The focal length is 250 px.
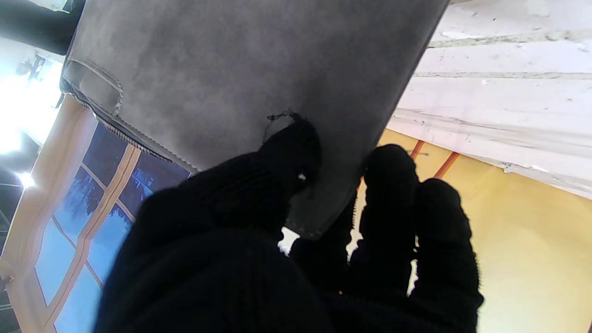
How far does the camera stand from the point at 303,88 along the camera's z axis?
0.131 metres

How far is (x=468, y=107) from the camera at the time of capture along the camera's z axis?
29.7 centimetres

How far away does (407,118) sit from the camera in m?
0.424

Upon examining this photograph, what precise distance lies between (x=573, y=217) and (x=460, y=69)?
34.4 centimetres

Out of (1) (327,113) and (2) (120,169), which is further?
(2) (120,169)

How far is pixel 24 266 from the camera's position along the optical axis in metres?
0.964

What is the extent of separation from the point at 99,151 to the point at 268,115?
3.382 feet

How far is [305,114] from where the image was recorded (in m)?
0.131

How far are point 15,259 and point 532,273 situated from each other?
1643 millimetres

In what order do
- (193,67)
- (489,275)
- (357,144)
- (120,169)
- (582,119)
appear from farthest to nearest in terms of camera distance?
(120,169)
(489,275)
(582,119)
(193,67)
(357,144)

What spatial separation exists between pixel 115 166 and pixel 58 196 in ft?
1.166

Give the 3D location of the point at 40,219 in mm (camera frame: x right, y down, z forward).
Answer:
(-1009, 201, 986)

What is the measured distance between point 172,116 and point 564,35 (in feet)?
0.834

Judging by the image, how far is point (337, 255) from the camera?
128 millimetres

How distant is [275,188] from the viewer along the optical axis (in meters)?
0.081

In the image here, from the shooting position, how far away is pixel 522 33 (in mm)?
168

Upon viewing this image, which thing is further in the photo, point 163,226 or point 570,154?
point 570,154

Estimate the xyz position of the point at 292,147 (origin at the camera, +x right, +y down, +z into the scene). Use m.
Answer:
(-0.001, -0.009, 0.102)

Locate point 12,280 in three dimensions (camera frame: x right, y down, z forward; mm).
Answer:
(-1133, 450, 990)

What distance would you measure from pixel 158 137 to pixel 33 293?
1217 mm

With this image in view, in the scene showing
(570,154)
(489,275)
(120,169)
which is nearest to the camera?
(570,154)

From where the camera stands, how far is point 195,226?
0.065m

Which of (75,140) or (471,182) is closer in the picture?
(471,182)
